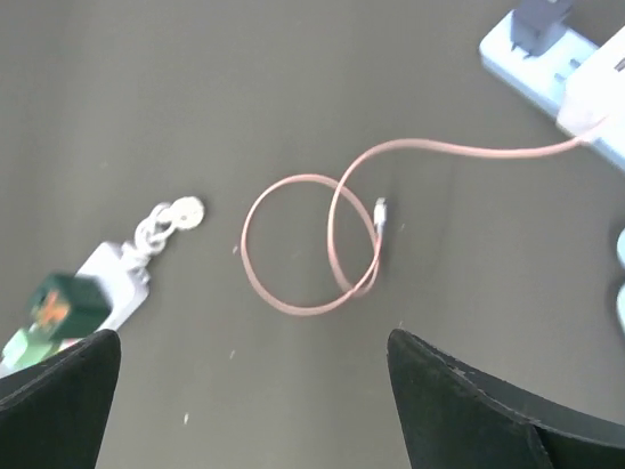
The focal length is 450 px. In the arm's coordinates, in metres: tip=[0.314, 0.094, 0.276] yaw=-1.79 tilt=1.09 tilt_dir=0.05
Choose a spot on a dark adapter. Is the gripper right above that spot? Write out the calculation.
Dark adapter: at (538, 17)
Spot straight below the gripper: (398, 343)
Offset right in the picture ≈ 0.115 m
Offset up in the picture ≈ 0.218 m
Picture right, in the arm's axes = (cos(yaw), sin(yaw)) = (cos(-1.79), sin(-1.79)) = (-0.217, -0.976)
Picture up, in the arm's axes = (-sin(yaw), cos(yaw)) = (0.976, -0.217)
Move = offset right × picture right + offset up × picture up = 0.115 × (-0.217, -0.976) + 0.218 × (0.976, -0.217) = (0.188, -0.160) m
Target = tip + move = (0.314, 0.094) + (0.188, -0.160) = (0.502, -0.066) m
Length of the move = √(0.188² + (-0.160)²) = 0.247 m
Lined up (within 0.02 m)? 0.247 ≥ 0.02, so no
